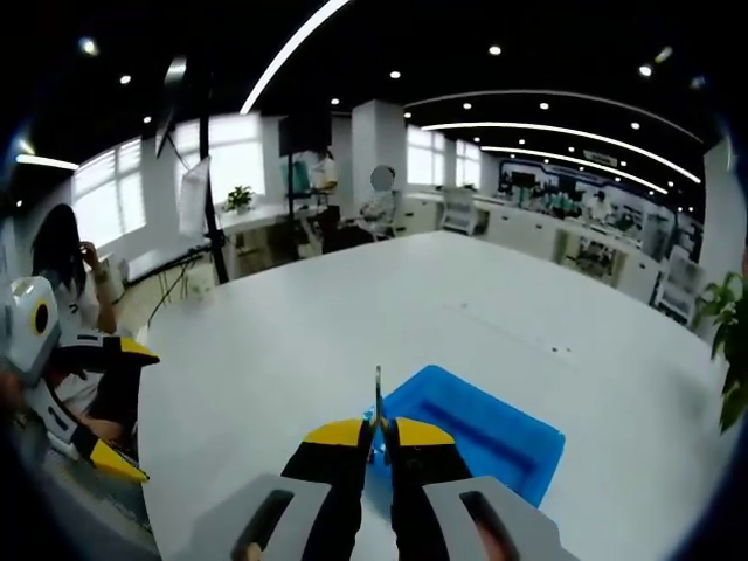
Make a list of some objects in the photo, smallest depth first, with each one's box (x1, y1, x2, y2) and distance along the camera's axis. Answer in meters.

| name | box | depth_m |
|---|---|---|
| blue plastic tray | [369, 365, 565, 507] | 0.205 |
| white cabinet | [486, 208, 557, 261] | 2.029 |
| green potted plant | [224, 186, 254, 213] | 2.462 |
| white office chair | [441, 187, 478, 236] | 2.634 |
| white cabinet | [401, 198, 441, 235] | 3.135 |

